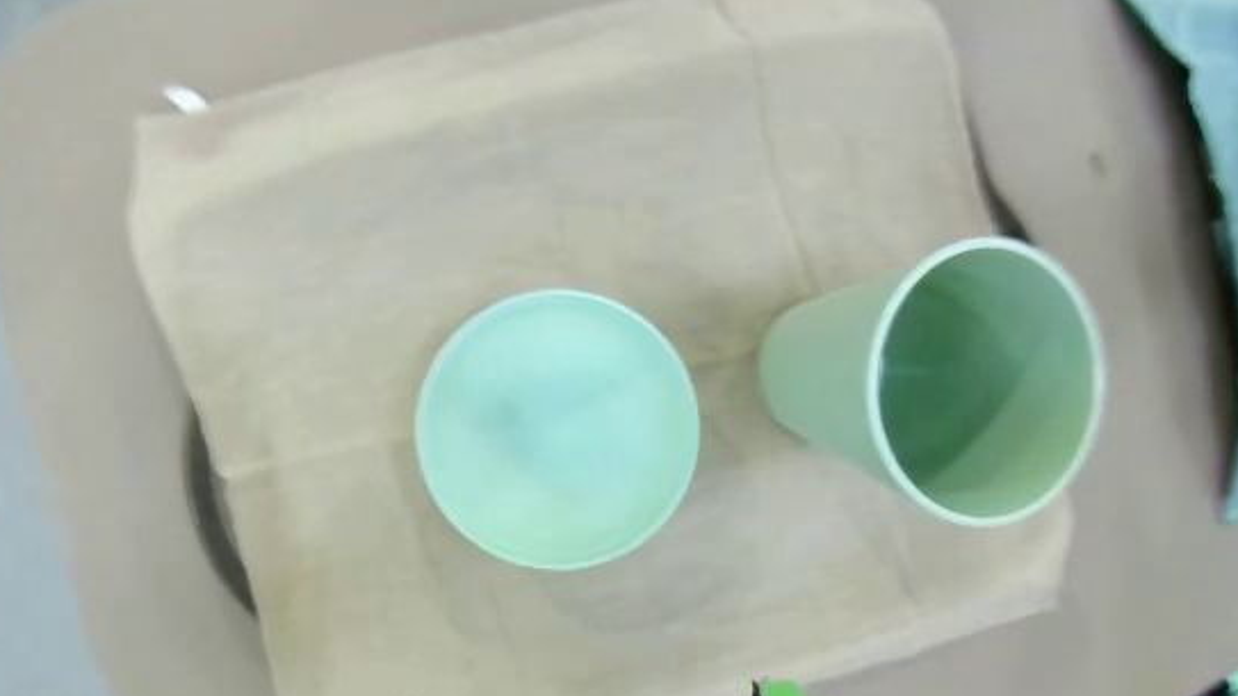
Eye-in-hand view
Compared to 8 cm, is the pale green bowl at (x=559, y=405) wider?
Yes.

